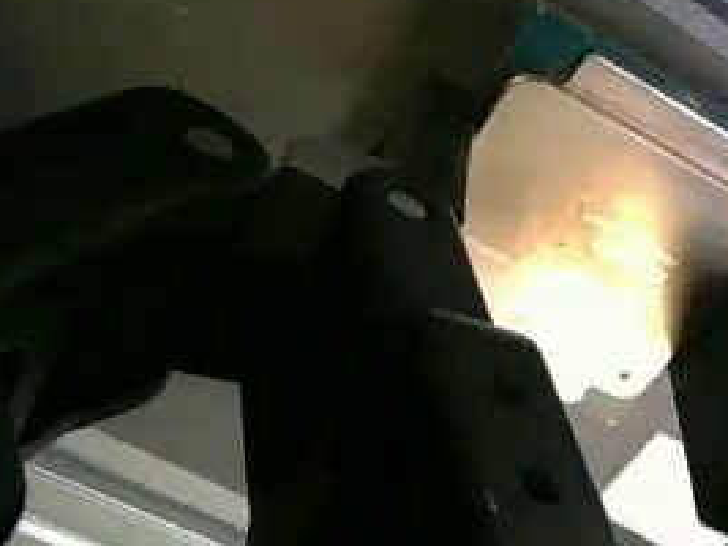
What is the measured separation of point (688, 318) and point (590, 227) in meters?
0.021

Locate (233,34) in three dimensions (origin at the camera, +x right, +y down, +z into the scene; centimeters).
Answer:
(-1.9, -3.7, 17.2)

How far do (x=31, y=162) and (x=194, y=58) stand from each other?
8.1 cm

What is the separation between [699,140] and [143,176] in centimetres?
7.3

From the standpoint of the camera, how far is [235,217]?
0.363 ft

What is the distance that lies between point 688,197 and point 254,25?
0.236 ft

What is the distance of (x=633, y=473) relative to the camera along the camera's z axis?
21.5cm

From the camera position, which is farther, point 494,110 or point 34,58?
point 34,58

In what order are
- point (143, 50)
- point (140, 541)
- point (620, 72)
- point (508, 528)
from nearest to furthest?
point (508, 528) < point (620, 72) < point (143, 50) < point (140, 541)

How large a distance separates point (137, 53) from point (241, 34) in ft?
0.056

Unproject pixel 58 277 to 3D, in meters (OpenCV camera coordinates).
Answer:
(-0.024, 0.000, 0.091)

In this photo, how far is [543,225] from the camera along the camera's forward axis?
0.480 ft

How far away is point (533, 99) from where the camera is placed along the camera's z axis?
13.6 cm

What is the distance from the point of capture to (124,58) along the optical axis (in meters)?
0.177

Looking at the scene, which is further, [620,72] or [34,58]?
[34,58]

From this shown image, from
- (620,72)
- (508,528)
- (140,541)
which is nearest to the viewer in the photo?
(508,528)

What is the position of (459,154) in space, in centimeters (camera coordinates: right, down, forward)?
(1.3, -1.6, 14.4)

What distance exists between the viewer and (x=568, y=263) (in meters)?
0.149

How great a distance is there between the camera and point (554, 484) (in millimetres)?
79

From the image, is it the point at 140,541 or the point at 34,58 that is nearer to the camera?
the point at 34,58

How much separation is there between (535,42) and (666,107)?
1.9 cm

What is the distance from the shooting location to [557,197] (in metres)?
0.144

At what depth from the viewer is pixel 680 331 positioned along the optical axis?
0.152 m
